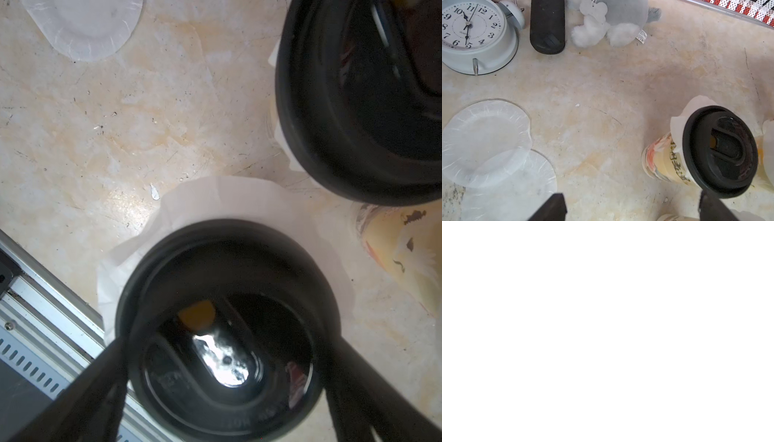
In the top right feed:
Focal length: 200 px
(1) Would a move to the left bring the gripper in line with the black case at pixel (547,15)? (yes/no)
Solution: Yes.
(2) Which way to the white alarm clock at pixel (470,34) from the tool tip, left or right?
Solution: Confirmed: left.
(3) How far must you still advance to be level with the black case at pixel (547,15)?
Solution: Roughly 31.7 cm.
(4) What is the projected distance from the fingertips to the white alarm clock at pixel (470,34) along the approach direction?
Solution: The white alarm clock at pixel (470,34): 24.3 cm.
